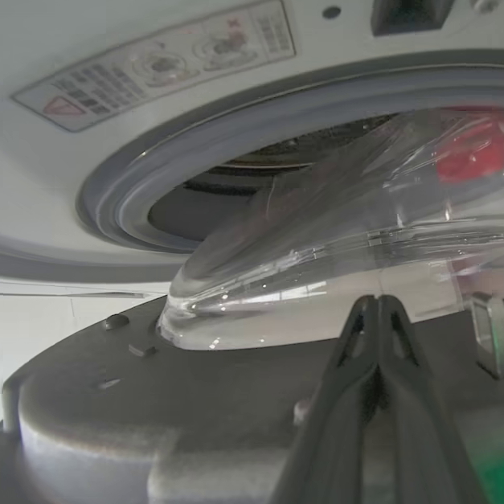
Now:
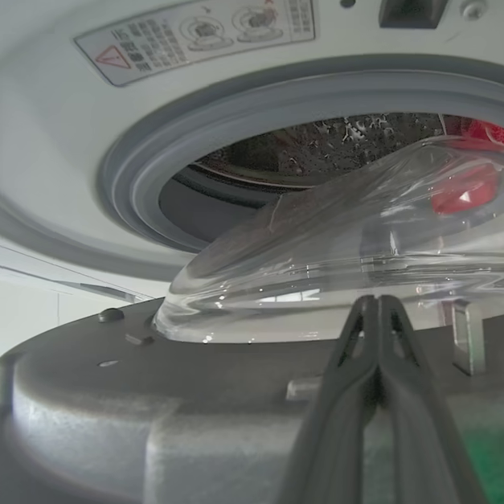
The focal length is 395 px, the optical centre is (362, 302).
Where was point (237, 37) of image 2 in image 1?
[203, 66]
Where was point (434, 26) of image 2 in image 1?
[439, 25]
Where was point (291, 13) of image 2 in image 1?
[263, 33]
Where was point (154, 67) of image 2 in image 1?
[113, 109]
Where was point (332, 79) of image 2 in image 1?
[321, 92]
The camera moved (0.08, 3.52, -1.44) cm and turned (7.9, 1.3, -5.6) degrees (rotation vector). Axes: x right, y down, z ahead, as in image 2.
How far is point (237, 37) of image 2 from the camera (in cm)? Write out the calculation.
In image 1: (203, 66)
Lens distortion: small
Corrected for the turn = (203, 66) rotated by (-7.9, -1.3, 5.6) degrees = (224, 120)
Parallax in y = 120 - 37 = 83 px
Pixels from centre = 120 - 302 = -182 px
Depth = (focal length × move down - pixels from centre × move ahead) / parallax = (395 × 3.52 - (-182) × (-1.44)) / 83 = (1390.4 - 262.08) / 83 = 1128.32 / 83 = 13.6 cm
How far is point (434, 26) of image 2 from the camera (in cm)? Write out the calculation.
In image 1: (439, 25)
Lens distortion: small
Corrected for the turn = (439, 25) rotated by (-7.9, -1.3, 5.6) degrees = (446, 108)
Parallax in y = 108 - 26 = 82 px
Pixels from centre = 108 - 302 = -194 px
Depth = (focal length × move down - pixels from centre × move ahead) / parallax = (395 × 3.52 - (-194) × (-1.44)) / 82 = (1390.4 - 279.36) / 82 = 1111.04 / 82 = 13.5 cm
